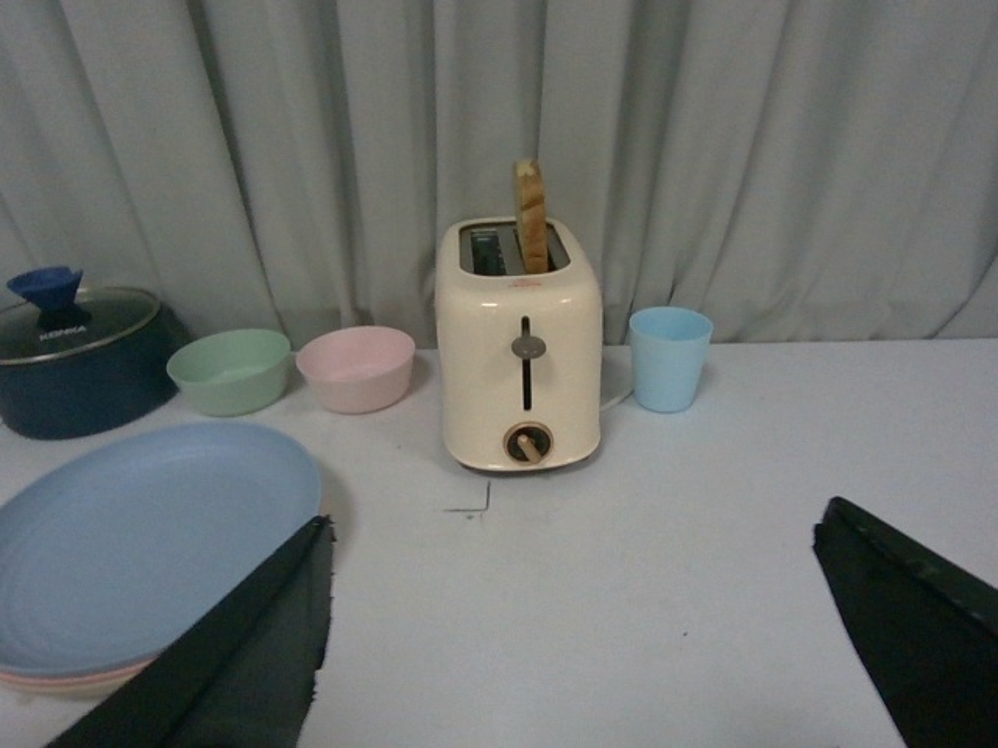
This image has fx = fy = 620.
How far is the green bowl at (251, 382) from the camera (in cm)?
57.1
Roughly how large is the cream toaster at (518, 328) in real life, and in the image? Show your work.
True span ~ 20.8 cm
Edge pixels: (518, 237), (518, 471)
Span in the image = 471 - 237 = 234 px
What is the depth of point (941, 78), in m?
0.551
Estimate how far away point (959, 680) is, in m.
0.071
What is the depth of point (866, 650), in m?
0.087
